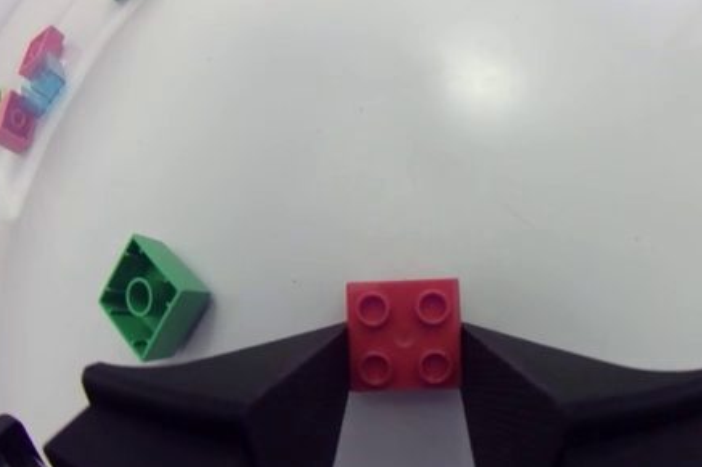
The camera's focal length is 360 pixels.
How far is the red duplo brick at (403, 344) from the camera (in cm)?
9.5
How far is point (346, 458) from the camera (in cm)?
10.8
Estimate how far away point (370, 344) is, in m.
0.091
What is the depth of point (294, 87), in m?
0.134
